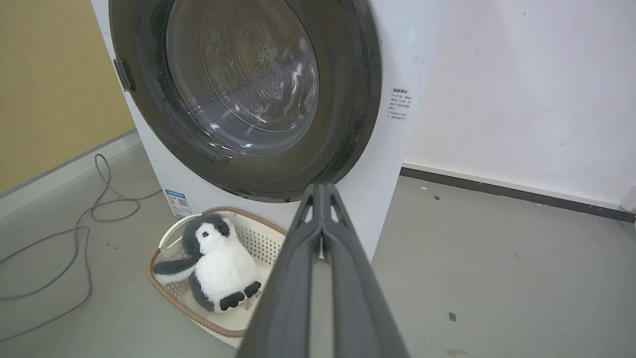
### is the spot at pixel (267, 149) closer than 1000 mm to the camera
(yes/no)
yes

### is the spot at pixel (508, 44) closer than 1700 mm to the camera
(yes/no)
yes

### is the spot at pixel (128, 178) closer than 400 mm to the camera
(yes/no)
no

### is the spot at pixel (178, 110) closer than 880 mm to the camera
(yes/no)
yes

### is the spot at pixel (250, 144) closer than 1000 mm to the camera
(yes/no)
yes

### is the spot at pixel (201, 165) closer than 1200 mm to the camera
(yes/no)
yes

